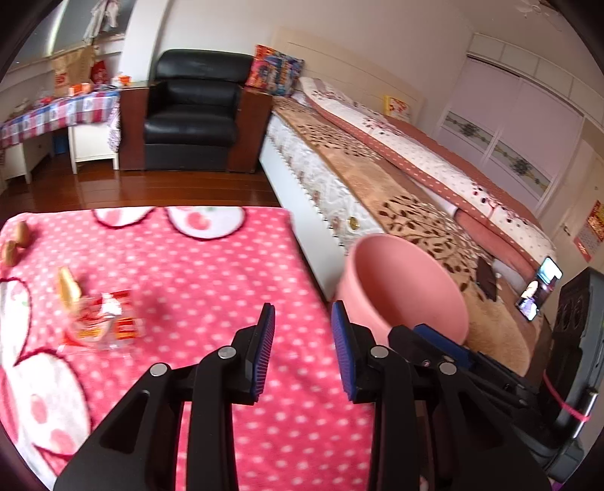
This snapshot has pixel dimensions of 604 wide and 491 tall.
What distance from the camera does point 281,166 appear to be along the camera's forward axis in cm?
111.3

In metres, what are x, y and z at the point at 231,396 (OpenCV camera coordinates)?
(-0.025, 0.051, 0.066)

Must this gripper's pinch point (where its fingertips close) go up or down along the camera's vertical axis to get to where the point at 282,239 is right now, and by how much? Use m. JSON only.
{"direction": "up", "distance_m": 0.048}

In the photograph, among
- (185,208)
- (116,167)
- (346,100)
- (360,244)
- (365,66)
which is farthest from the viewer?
(365,66)

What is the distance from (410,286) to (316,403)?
12.33 inches

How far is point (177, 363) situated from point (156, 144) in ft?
4.407

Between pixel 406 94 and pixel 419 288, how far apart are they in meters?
2.499

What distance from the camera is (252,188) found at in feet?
4.435

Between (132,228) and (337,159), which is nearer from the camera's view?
(132,228)

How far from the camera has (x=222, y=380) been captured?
64mm

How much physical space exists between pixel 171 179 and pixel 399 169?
3.993 ft

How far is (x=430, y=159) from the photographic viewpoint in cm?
66.6

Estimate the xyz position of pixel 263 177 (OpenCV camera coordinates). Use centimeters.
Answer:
(-26.1, -47.5, 147.9)

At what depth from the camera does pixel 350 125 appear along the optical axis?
0.993 metres

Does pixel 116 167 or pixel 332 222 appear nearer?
pixel 332 222

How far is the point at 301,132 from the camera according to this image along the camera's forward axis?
89.4cm

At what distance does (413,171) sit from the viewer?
2.361 feet

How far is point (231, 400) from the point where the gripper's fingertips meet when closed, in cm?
7.1

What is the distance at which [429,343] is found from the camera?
4.99 inches

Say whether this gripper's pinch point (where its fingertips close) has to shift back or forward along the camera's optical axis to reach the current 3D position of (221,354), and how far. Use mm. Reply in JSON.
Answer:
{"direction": "back", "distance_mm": 54}

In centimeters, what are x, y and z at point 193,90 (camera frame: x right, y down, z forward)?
(-76.7, -111.0, 121.5)

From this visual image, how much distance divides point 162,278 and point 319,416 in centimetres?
21.7

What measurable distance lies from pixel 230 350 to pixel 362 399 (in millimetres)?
51

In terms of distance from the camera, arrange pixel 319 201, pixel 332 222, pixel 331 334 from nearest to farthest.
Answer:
1. pixel 331 334
2. pixel 332 222
3. pixel 319 201

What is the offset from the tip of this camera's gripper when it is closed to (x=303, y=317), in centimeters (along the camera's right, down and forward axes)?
(0.1, 4.1, 11.8)

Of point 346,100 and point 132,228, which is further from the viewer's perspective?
point 346,100

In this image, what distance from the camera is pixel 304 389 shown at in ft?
0.626
